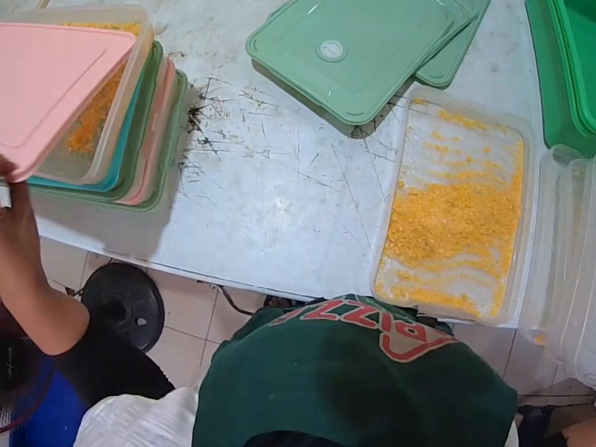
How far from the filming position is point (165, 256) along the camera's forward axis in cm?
50.5

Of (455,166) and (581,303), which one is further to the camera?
(455,166)

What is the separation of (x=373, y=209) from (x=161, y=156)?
0.982 ft

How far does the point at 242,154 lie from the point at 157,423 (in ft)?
1.285

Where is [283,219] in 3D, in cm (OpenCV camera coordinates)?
(-2.0, -0.5, 50.3)

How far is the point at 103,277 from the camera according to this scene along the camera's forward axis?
4.384 ft

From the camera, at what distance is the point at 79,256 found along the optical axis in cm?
138.8

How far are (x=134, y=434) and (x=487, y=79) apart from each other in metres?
0.652

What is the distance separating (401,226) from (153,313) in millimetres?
1127

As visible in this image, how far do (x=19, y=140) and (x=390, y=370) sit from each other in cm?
34.2

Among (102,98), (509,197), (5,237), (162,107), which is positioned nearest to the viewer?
(5,237)

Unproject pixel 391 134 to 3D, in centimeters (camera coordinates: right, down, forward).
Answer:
(13.8, -12.8, 51.2)

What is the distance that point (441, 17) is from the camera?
1.674ft

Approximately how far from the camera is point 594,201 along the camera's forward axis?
380mm

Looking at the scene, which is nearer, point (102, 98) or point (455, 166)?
point (102, 98)

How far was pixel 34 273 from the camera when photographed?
0.775ft

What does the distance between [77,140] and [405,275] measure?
0.446 m

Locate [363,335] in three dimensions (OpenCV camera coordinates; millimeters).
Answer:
(49, 83, 258)

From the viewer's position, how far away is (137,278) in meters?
1.335

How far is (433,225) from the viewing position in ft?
1.534

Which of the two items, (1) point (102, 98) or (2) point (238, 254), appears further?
(2) point (238, 254)

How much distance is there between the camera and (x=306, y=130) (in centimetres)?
51.8

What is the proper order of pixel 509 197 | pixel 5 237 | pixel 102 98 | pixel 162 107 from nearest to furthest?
pixel 5 237
pixel 102 98
pixel 162 107
pixel 509 197
